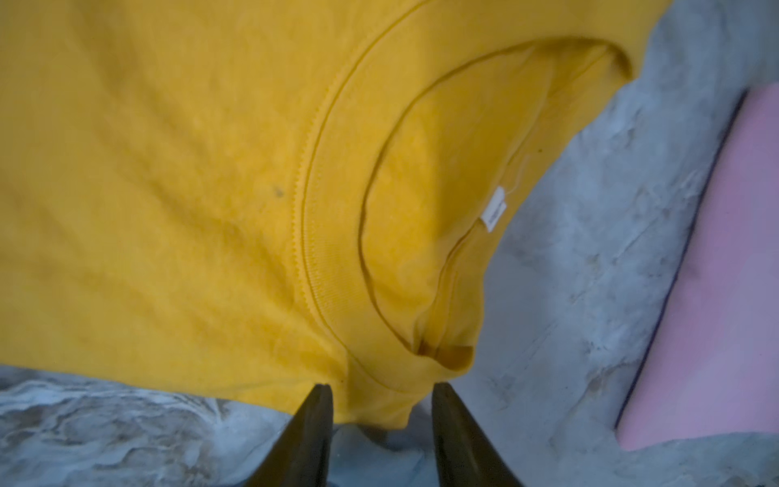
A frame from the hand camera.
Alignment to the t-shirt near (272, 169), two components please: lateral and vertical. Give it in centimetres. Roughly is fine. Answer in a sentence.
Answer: In the plane normal to the approach direction, the tool must move to align with the t-shirt by 4 centimeters to the left and 7 centimeters up.
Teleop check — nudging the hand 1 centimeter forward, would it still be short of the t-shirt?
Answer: Yes
